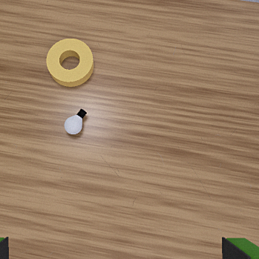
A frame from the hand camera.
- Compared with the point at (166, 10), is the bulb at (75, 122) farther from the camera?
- No
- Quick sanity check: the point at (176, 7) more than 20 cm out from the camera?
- Yes
